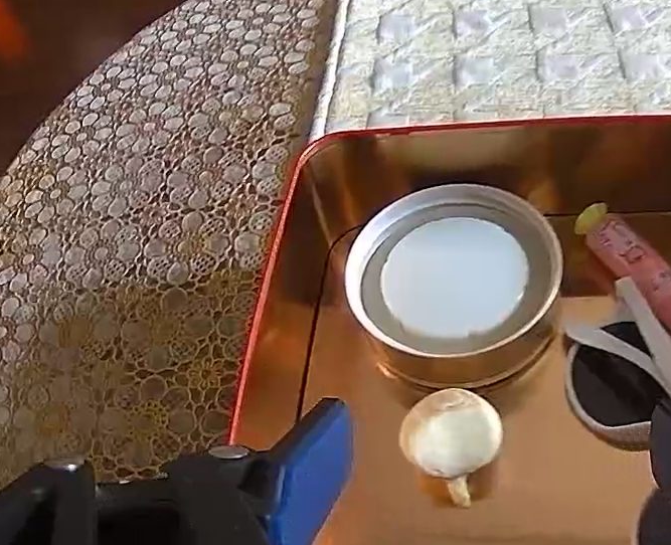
Judging by eye, pixel x=215, y=24 is 47.4 centimeters from the camera.
Measured in 3D, the distance from pixel x=77, y=14 to pixel x=446, y=149 is 157.5 centimeters.
From the lens, pixel x=632, y=82 is about 34.3 centimeters away.
In camera coordinates, pixel x=487, y=244 has a depth of 26.9 centimeters.
When pixel x=77, y=14 and pixel x=653, y=213 are compared by distance to the camera, the closer is pixel x=653, y=213.
Looking through the camera, pixel x=446, y=149 is about 27.0 centimeters away.
Measured in 3D, the distance from pixel x=632, y=82 to pixel x=653, y=213 is 10.0 centimeters.
Pixel x=284, y=303 and pixel x=487, y=244 sit about 7.6 centimeters from each other.
